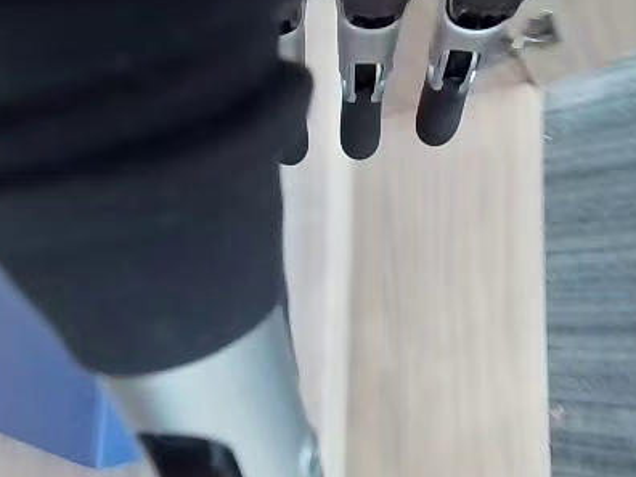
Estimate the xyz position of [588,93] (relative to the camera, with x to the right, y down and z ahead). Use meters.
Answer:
(0.323, -0.172, 0.601)

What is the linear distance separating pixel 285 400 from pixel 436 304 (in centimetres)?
57.1

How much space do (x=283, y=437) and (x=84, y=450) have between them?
24.9 cm

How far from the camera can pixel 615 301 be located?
0.550m

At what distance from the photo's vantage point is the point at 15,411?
1.013 ft

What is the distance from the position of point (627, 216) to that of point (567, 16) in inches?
9.02

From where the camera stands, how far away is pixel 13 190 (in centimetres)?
3.9

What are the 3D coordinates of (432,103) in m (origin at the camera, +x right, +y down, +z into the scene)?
(0.040, -0.047, 0.175)

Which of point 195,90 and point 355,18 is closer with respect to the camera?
point 195,90

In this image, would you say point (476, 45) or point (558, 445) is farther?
point (558, 445)

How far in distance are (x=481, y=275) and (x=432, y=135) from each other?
42.7cm

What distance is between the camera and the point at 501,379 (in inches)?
21.86

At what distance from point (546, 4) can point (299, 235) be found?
370 mm

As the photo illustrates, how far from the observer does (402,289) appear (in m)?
0.631

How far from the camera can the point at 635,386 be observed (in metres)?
0.528

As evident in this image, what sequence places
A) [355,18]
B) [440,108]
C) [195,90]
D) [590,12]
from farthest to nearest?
[590,12], [440,108], [355,18], [195,90]

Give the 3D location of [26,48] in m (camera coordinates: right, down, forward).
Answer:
(-0.022, -0.014, 0.037)

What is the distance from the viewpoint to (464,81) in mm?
162

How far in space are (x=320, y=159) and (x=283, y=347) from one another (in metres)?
0.196

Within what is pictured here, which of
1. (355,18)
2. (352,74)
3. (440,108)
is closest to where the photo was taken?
(355,18)

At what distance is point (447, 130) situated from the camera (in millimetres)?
192

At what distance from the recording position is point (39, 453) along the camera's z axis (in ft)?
1.164

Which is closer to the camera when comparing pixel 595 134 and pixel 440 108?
pixel 440 108
